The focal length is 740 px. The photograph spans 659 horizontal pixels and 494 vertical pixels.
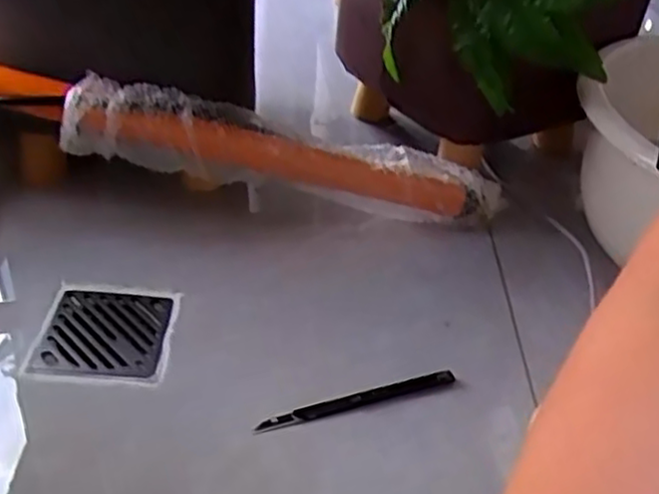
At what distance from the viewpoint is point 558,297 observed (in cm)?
69.1

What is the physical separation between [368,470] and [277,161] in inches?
11.39

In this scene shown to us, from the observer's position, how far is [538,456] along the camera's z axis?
261 millimetres

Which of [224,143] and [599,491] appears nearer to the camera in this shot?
[599,491]

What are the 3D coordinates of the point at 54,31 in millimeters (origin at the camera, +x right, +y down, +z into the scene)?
(-268, -210, 717)

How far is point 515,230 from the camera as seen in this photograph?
0.74m

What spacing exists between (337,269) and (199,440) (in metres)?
0.24

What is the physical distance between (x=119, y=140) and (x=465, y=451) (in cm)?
38.6

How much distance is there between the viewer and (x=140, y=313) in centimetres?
62.4

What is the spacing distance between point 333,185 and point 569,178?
0.42m

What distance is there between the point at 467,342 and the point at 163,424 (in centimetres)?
25.0

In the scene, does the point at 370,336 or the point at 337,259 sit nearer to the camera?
the point at 370,336

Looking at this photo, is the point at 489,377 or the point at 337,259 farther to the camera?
the point at 337,259

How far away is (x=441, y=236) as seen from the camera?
29.19 inches

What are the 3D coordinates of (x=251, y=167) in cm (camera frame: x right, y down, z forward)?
(-7.2, -7.4, 68.4)

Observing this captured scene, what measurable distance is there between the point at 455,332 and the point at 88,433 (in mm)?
296

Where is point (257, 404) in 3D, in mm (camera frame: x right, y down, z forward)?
(-54, 118, 549)

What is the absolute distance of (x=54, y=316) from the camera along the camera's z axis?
612mm

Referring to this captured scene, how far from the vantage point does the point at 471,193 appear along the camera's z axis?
28.72 inches

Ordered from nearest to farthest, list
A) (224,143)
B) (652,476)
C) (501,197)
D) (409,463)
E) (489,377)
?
(652,476)
(409,463)
(489,377)
(224,143)
(501,197)

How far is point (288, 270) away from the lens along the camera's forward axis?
0.70 metres

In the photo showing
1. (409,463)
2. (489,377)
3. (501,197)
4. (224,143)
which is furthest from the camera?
(501,197)

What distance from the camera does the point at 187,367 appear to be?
1.887 ft
